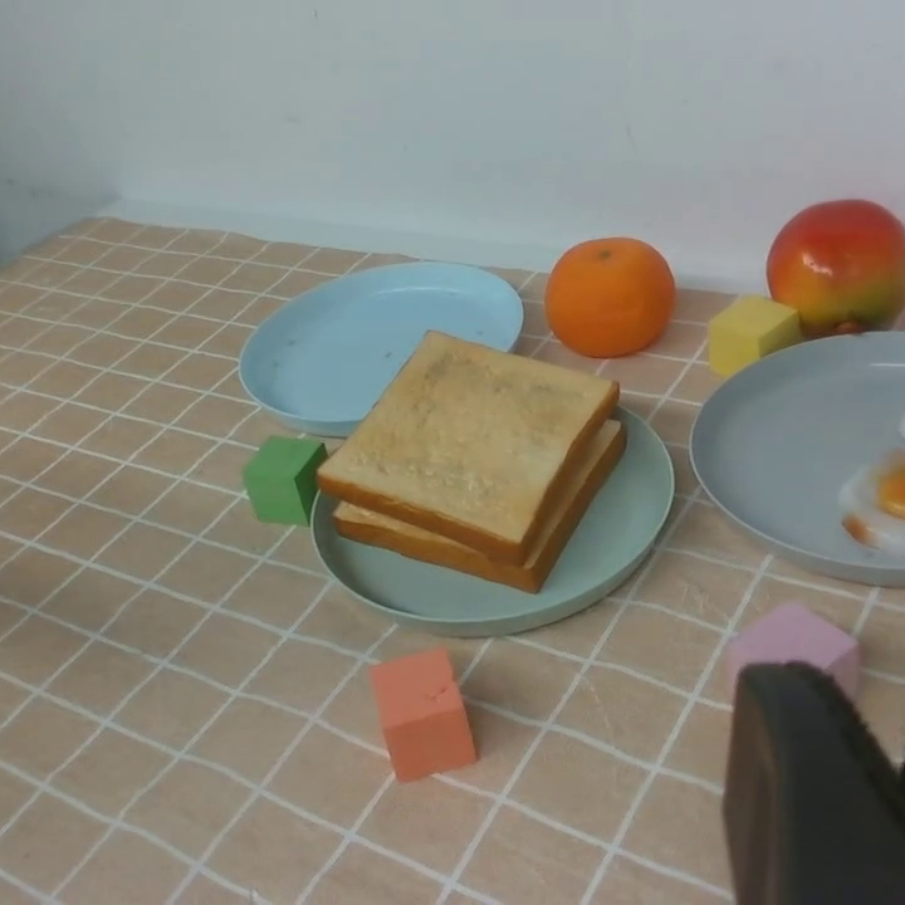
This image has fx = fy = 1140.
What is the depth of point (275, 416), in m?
0.695
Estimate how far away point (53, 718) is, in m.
0.546
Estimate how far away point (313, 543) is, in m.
0.610
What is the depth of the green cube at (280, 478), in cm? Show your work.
True size ≈ 4.8 cm
Edges: (270, 522), (291, 438)
Apparent size = √((291 − 270)² + (522 − 438)²) = 87 px
Distance from the camera = focal length × true size / apparent size = 1140 × 4.8 / 87 = 62.9 cm
